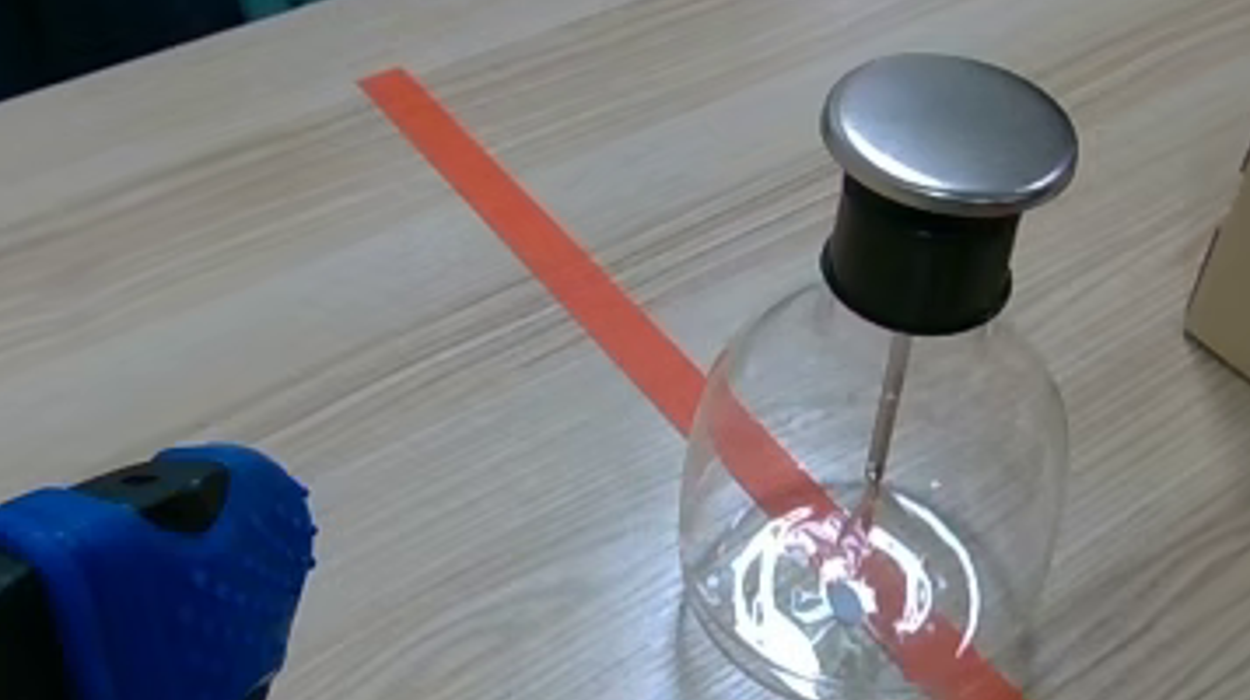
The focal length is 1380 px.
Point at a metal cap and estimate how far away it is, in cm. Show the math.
Pixel: (957, 138)
Edge pixels: (824, 112), (1075, 158)
Apparent size = sqrt((1075 - 824)**2 + (158 - 112)**2) = 255 px
Real size ~ 4.8 cm
Distance from the camera = focal length * real size / apparent size = 1380 * 4.8 / 255 = 26.0 cm
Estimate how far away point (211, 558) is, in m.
0.095
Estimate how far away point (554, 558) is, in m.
0.380
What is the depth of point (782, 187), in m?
0.492
